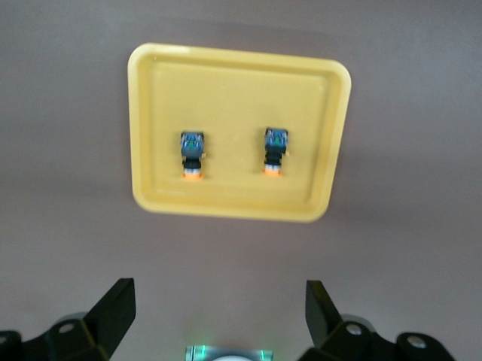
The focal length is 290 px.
- will need to grip the tray at (154, 113), how wide is it
- 33.7 centimetres
- Range to the tray at (154, 113)?
- 47.3 centimetres
